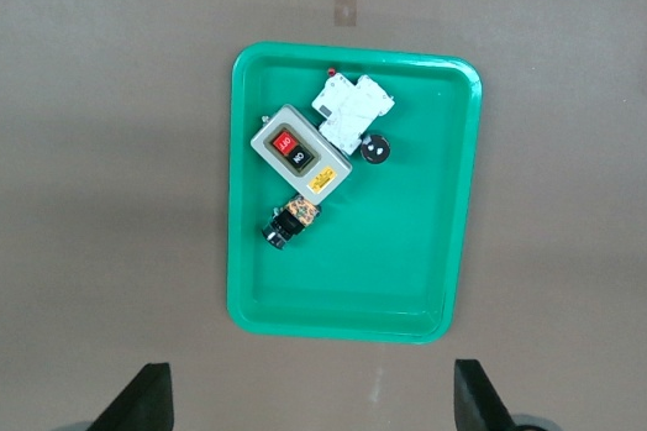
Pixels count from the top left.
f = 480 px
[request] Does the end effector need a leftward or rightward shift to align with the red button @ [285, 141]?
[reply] Left
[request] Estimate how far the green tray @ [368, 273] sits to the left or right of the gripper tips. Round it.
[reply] Right by 4 centimetres
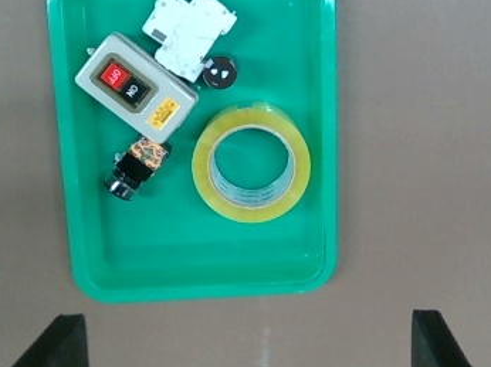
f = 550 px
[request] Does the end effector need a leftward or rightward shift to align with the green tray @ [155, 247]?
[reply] Left
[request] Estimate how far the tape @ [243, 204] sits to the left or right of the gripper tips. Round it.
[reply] Left by 3 centimetres
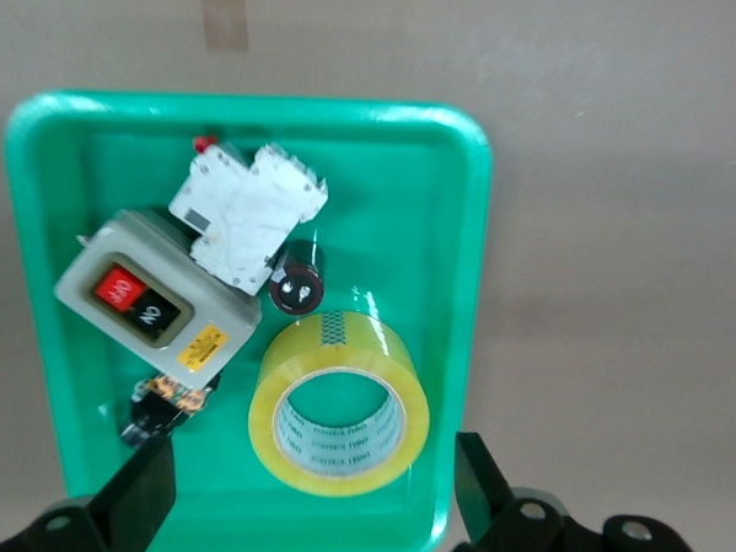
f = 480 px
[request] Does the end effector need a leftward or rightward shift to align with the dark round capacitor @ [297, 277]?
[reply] Left
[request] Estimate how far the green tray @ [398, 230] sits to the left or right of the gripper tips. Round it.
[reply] Right by 4 centimetres
